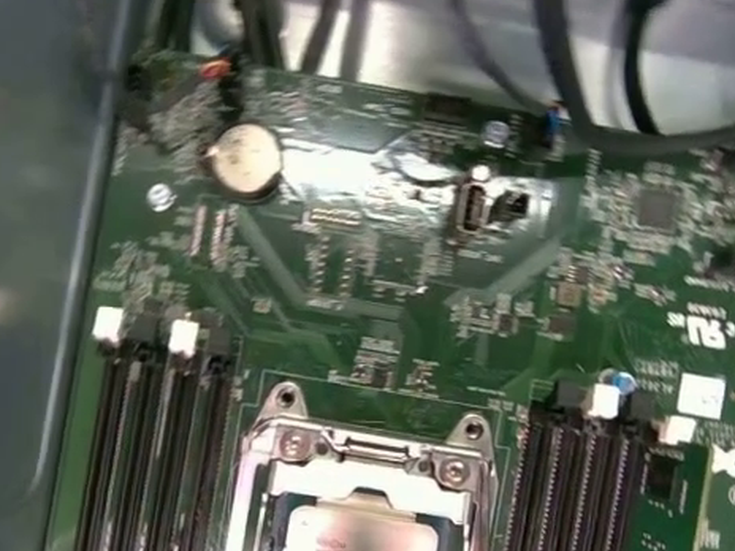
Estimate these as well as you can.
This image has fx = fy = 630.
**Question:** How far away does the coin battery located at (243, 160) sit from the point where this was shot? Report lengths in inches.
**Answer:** 7.1in

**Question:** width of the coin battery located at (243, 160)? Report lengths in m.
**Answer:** 0.022m

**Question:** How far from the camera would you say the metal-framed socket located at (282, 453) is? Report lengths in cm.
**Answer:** 18.1cm

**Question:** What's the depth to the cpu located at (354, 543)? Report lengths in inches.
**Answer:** 7.0in

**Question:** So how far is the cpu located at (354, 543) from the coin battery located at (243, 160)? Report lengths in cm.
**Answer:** 11.4cm

